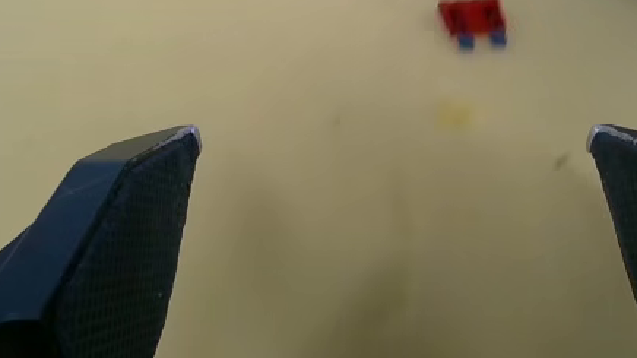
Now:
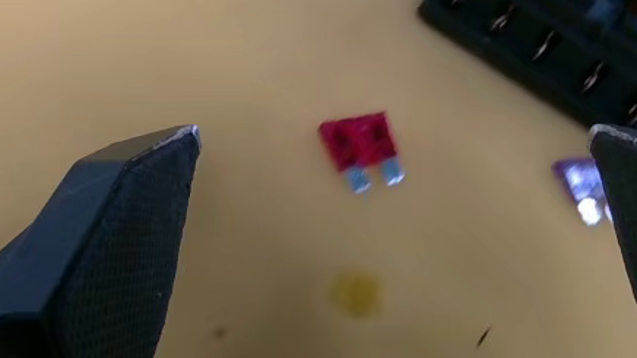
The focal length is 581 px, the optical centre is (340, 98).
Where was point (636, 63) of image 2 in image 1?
out of view
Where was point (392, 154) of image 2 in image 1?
[501, 26]
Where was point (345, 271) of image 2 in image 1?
[444, 99]
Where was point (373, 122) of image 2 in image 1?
[486, 4]
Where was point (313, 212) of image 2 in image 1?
[424, 61]
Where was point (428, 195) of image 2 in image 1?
[532, 58]
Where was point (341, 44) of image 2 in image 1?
out of view
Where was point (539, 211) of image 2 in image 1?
out of view
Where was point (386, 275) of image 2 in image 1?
[479, 106]
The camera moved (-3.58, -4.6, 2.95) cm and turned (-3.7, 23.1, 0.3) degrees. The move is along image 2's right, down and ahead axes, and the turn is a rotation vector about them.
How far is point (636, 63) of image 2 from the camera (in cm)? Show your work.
Same point in image 1: out of view, so can't triangulate
Depth by eye: about 16.6 cm
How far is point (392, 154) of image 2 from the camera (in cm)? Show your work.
Same point in image 1: (501, 26)
Lens distortion: small
Without the rotation = (501, 26) rotated by (3.7, -23.1, -0.3) degrees = (262, -11)
Disparity in y = -11 - 154 = -165 px
Pixels from centre = -11 - 98 = -109 px
Depth = (focal length * move down - pixels from centre * move ahead) / disparity = (581 * (-4.6) - (-109) * 2.95) / (-165) = (-2672.6 - (-321.55)) / (-165) = -2351.05 / (-165) = 14.2 cm
